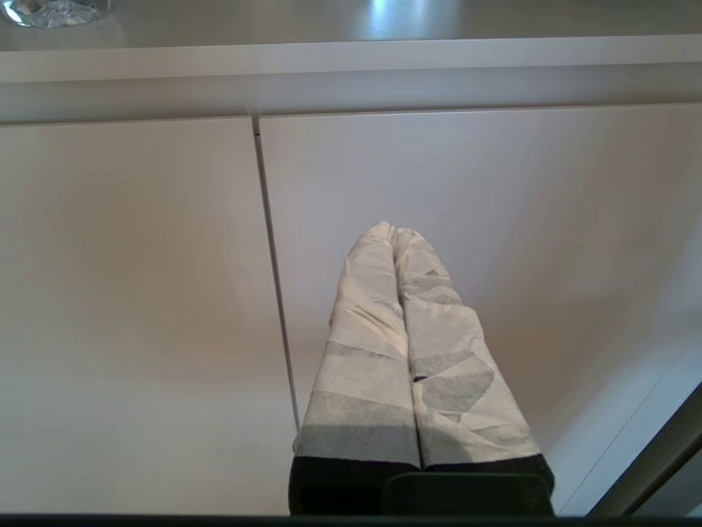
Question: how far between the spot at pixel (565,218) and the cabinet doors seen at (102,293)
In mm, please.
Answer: Estimated: 395 mm.

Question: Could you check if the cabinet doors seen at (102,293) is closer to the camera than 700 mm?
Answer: Yes

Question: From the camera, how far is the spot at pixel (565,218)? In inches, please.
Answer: That's 16.1 in.

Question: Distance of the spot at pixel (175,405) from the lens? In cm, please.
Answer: Roughly 51.9 cm from the viewpoint.

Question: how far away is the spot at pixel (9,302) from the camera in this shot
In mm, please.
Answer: Depth: 392 mm.

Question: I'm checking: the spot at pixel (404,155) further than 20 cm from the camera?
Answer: Yes

